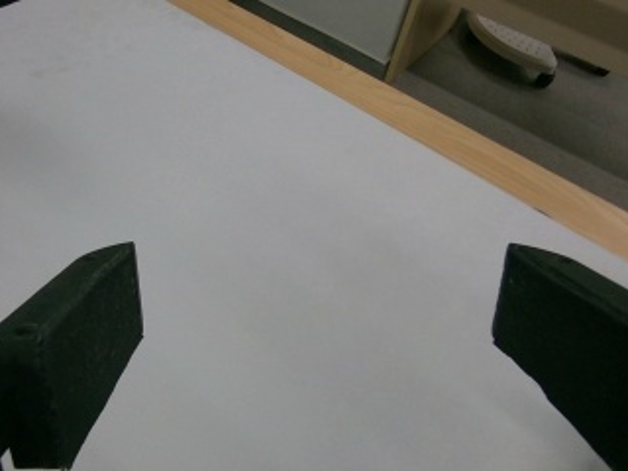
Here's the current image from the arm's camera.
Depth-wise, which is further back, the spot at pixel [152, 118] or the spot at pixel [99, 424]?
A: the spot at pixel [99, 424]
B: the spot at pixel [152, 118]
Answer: B
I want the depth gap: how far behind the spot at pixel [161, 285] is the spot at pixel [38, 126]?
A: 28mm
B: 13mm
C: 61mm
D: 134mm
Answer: C
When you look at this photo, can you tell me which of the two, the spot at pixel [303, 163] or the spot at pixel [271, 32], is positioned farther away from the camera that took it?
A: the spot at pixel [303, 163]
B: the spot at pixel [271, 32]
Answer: B
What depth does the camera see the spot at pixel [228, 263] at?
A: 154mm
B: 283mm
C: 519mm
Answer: B
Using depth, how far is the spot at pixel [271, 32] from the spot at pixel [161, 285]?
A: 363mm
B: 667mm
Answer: A
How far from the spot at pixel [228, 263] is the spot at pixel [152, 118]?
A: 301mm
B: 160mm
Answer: B
